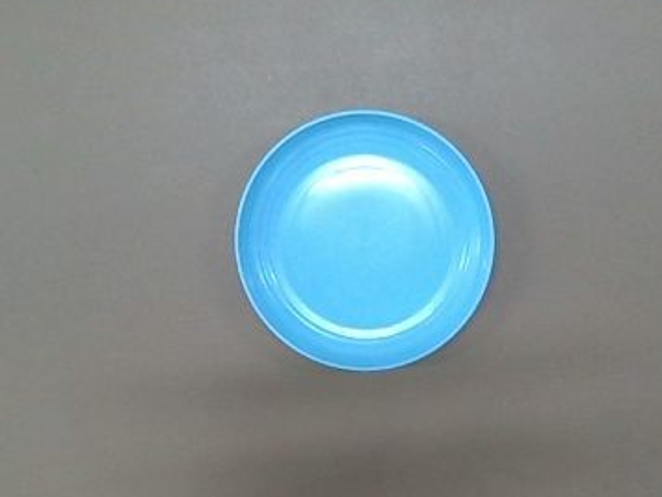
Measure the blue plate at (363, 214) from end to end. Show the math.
Physical size: about 19.7 cm
Edges: (274, 150), (457, 333)
Size in pixels = sqrt((457 - 274)^2 + (333 - 150)^2) = 259 px
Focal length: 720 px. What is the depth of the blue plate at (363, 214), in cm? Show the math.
Distance = focal length * physical size / size in pixels = 720 * 19.7 / 259 = 54.8 cm
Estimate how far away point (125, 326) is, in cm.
59.2
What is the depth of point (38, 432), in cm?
61.2
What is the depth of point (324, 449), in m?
0.608
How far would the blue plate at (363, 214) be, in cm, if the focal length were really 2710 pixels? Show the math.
Distance = focal length * physical size / size in pixels = 2710 * 19.7 / 259 = 206.1 cm
